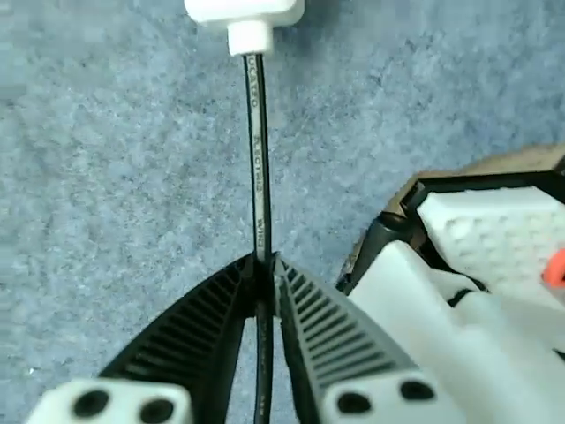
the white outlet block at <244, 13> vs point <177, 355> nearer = point <177, 355>
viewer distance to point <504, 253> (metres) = 0.162
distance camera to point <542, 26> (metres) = 0.133
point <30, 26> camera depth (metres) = 0.119
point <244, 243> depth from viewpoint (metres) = 0.164
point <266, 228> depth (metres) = 0.125
